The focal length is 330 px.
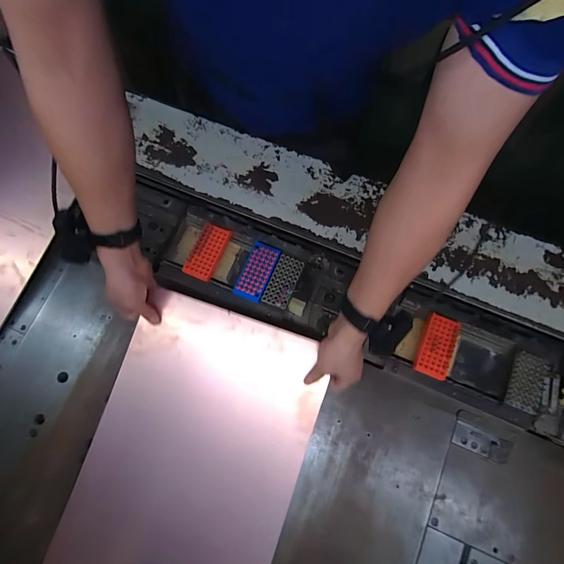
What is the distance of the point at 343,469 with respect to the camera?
22.32 inches

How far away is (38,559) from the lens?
534 mm

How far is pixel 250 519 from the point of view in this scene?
55.5 cm

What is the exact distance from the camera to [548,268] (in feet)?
1.94

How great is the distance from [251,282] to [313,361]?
0.19 metres

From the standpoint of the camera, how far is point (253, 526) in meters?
0.55

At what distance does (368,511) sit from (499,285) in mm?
450

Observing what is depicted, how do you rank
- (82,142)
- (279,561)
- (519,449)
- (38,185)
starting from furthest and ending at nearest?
(38,185) > (519,449) > (279,561) > (82,142)

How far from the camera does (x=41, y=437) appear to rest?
1.927ft

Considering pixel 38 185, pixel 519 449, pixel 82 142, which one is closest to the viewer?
pixel 82 142

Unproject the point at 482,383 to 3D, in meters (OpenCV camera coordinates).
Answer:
(0.386, 0.196, 0.632)

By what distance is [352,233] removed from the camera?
23.98 inches

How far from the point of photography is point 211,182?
2.120 ft

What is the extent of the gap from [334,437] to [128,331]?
430 mm

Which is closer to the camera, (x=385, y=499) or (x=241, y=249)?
(x=385, y=499)

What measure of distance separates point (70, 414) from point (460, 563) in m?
0.71

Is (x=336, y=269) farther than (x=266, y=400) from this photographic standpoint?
Yes

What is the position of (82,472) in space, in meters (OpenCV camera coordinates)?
(-0.340, 0.326, 0.559)

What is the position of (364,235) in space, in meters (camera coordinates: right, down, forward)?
(0.153, -0.087, 0.607)

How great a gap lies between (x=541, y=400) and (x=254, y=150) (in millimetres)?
706

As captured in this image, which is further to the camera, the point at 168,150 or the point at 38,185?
the point at 38,185

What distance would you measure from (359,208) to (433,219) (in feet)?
0.93

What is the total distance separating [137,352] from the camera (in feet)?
1.88
